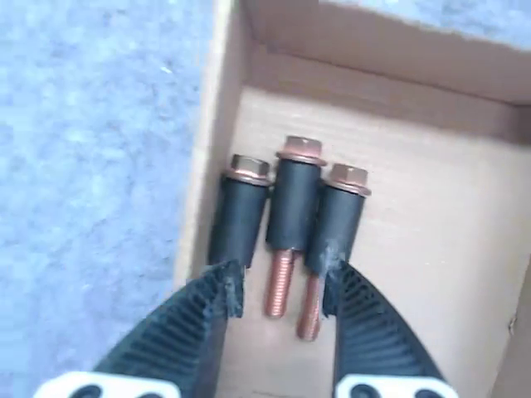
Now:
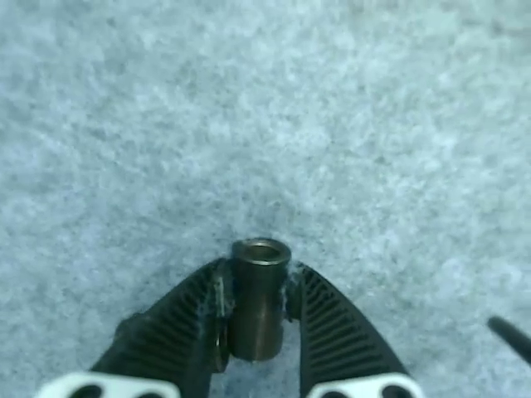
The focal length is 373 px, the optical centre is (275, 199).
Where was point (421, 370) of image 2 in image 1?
out of view
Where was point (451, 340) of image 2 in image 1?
out of view
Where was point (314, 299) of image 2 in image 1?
on the gripper
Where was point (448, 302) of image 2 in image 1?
out of view
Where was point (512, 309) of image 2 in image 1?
out of view
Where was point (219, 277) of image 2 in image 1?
on the gripper
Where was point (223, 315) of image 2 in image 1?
on the gripper
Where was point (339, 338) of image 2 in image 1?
on the gripper
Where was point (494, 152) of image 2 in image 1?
out of view
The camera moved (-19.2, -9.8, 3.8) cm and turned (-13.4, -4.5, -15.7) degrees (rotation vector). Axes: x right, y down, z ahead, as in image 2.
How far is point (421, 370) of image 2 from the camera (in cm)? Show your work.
Same point in image 1: out of view, so can't triangulate
Estimated depth ≈ 12.9 cm
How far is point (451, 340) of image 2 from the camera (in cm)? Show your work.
Same point in image 1: out of view, so can't triangulate
Estimated depth ≈ 12.5 cm
